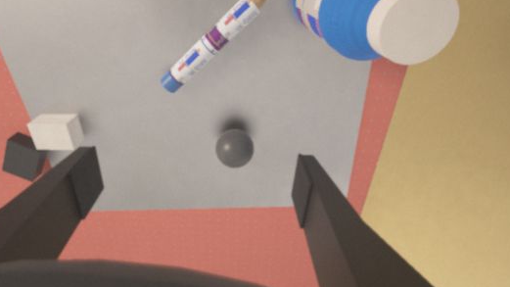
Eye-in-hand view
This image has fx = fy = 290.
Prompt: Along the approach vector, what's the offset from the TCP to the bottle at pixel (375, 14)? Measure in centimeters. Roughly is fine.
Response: 5 centimeters or so.

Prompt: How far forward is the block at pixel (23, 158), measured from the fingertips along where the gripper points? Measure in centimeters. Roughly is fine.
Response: The block at pixel (23, 158) is 18 centimeters ahead.

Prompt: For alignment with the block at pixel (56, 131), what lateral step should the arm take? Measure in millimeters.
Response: Roughly 164 millimeters left for the block at pixel (56, 131).

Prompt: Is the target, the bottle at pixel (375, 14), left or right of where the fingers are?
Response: From what I can see, right.

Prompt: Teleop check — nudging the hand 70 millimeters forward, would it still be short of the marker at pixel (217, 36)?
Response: yes

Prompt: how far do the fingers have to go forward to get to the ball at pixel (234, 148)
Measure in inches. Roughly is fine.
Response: Around 6 inches to go.

